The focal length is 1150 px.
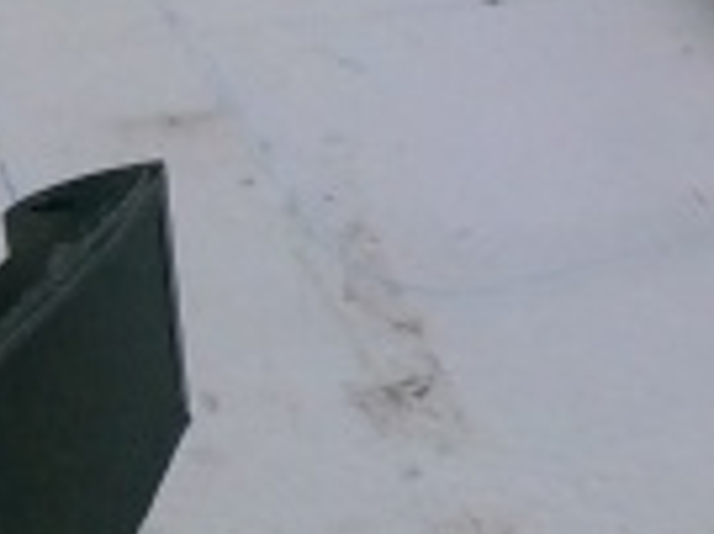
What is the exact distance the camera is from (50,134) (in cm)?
27.2

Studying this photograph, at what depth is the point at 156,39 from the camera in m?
0.31

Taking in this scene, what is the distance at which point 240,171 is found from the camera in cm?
26.4

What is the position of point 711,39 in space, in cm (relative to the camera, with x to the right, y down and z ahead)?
(10.4, -6.7, 32.4)

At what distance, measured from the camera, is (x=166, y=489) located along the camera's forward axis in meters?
0.20

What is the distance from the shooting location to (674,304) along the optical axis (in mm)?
235

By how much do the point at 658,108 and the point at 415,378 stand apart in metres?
0.12

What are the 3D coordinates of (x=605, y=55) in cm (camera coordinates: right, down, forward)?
(7.0, -5.9, 31.4)

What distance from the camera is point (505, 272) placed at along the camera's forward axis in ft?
0.79

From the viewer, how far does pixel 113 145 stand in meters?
0.27

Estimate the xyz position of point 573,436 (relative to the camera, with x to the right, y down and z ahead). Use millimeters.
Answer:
(40, 31, 207)

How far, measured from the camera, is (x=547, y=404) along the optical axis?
21.3cm

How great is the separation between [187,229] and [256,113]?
0.05 m

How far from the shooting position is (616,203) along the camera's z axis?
261 millimetres
